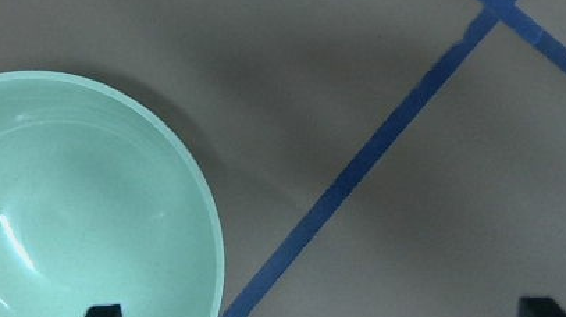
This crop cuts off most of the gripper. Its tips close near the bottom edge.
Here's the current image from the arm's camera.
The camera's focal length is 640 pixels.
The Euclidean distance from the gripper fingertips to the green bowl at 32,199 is 0.190 meters.
